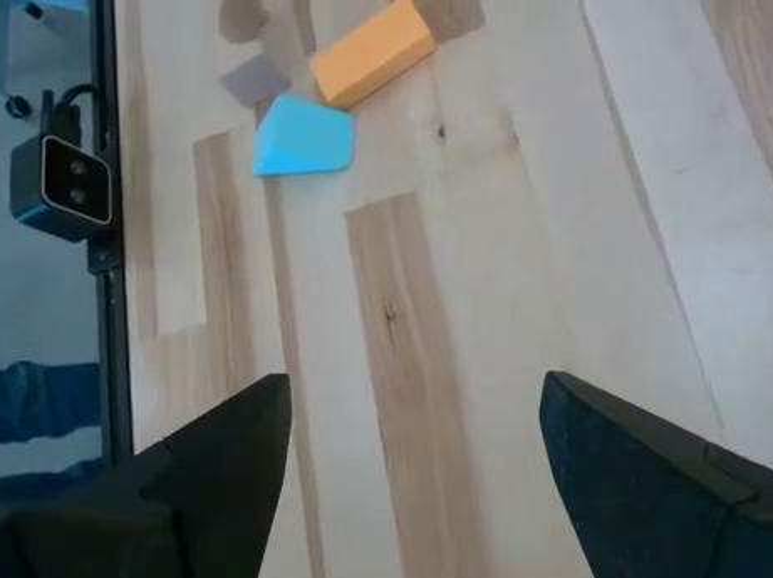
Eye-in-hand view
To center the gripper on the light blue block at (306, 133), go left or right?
Easy: left.
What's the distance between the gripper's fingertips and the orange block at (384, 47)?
21.8 cm from the fingertips.
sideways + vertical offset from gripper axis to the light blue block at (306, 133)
Aligning the claw with the light blue block at (306, 133) in the gripper's own frame takes 4.1 cm to the left and 4.1 cm up.
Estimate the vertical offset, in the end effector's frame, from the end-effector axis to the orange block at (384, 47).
The gripper's vertical error to the orange block at (384, 47), expressed in its own frame, is 8.2 cm up.
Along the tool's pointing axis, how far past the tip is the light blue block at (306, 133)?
The light blue block at (306, 133) is 19.1 cm ahead.
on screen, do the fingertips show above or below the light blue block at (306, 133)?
In the picture, the fingertips are below the light blue block at (306, 133).
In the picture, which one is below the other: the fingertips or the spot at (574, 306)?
The fingertips appear below the spot at (574, 306) in the picture.
